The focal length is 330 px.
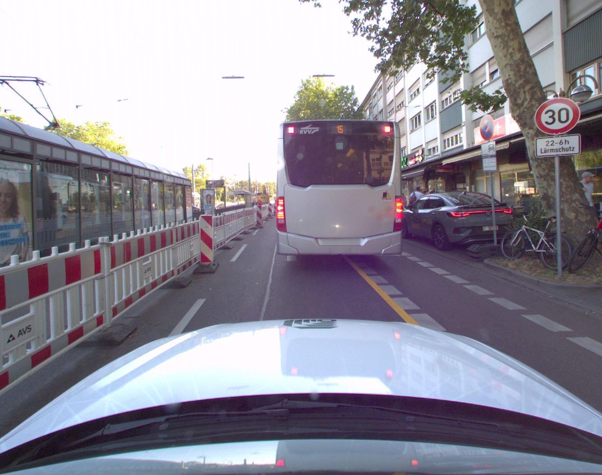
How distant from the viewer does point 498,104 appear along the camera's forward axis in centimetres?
659

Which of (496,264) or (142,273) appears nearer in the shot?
(142,273)

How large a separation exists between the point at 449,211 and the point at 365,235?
347 cm

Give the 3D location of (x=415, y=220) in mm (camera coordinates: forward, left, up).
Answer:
(10559, -3760, 559)

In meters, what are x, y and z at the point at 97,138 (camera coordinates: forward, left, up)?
(61.51, 39.24, 18.99)

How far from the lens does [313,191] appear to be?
6.35 metres

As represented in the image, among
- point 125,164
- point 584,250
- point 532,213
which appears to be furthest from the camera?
point 125,164

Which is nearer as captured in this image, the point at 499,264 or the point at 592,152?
the point at 499,264

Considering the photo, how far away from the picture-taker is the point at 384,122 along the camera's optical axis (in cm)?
623

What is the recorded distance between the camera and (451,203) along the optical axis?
8.68 meters

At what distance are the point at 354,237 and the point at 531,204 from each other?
3743mm

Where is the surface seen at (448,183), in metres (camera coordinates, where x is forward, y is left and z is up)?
(22.17, -10.28, 3.71)

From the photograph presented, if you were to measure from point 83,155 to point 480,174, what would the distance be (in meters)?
18.9

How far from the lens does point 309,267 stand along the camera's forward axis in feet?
21.3

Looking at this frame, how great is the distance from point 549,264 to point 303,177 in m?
4.67

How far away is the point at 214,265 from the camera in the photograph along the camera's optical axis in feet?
23.9

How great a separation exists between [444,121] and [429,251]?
15820 mm

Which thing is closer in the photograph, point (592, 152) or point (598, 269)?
point (598, 269)

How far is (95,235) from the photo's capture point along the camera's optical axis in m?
3.47

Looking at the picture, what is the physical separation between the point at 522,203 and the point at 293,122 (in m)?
5.36

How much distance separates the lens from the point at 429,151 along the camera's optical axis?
25462 mm

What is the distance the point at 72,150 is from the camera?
6928mm

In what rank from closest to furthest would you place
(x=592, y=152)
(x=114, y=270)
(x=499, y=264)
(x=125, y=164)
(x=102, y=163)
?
(x=114, y=270) → (x=499, y=264) → (x=102, y=163) → (x=125, y=164) → (x=592, y=152)
